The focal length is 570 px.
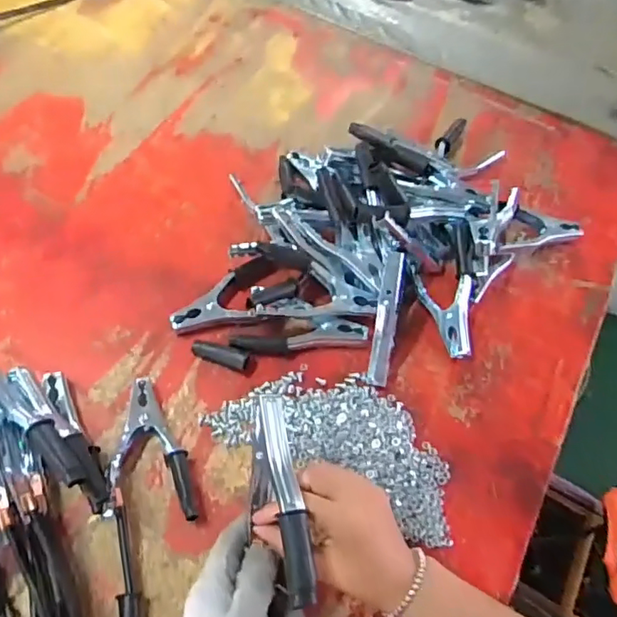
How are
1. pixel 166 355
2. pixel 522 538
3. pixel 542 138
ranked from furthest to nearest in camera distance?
pixel 542 138 → pixel 166 355 → pixel 522 538

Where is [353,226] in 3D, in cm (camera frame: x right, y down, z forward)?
(5.0, -9.1, 64.1)

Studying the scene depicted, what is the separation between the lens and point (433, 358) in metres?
0.641

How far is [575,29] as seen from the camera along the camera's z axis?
0.969 meters

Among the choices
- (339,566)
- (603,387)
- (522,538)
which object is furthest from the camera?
(603,387)

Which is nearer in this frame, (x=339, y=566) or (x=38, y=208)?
(x=339, y=566)

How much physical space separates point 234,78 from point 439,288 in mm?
447

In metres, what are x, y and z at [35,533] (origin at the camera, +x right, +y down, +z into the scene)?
(-0.228, 0.189, 0.462)

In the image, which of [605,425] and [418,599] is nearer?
[418,599]

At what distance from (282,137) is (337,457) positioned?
45.4 centimetres

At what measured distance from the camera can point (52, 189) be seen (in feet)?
2.323

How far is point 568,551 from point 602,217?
1.531 feet

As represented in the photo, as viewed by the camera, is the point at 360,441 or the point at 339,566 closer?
the point at 339,566

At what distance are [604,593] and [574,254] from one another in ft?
1.482

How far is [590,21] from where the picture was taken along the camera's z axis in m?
1.003

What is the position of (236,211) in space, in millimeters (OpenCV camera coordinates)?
(-90, -120, 707)

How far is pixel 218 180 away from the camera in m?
0.726

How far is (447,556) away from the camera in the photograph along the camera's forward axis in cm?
52.6

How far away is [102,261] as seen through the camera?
0.658m

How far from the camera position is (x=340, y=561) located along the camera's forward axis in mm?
409

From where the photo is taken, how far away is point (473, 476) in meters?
0.570

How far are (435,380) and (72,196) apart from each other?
19.33 inches

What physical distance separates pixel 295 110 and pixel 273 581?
0.641 m
